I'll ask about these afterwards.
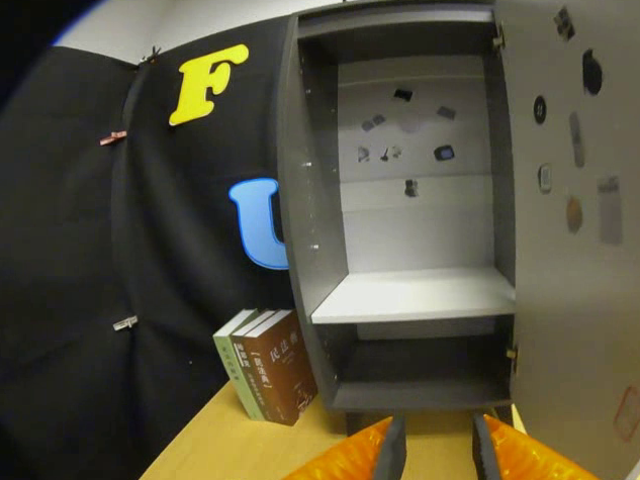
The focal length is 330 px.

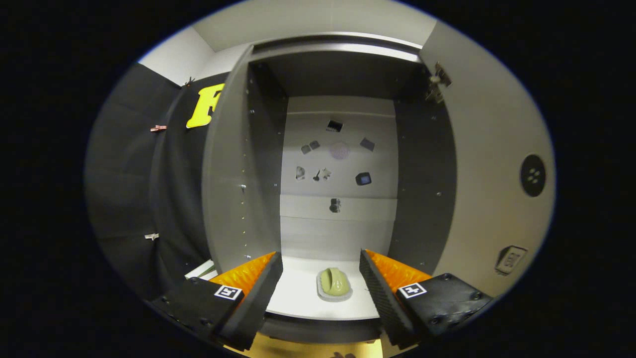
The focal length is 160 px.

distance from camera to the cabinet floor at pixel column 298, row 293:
290 mm
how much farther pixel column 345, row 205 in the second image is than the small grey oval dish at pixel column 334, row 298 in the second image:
193 mm
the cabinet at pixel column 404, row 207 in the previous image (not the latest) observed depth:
736 mm
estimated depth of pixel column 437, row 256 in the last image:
201 mm
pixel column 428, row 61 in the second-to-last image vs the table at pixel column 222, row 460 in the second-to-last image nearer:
The table at pixel column 222, row 460 in the second-to-last image
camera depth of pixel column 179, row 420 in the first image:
1001 mm
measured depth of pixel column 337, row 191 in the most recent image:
468 mm
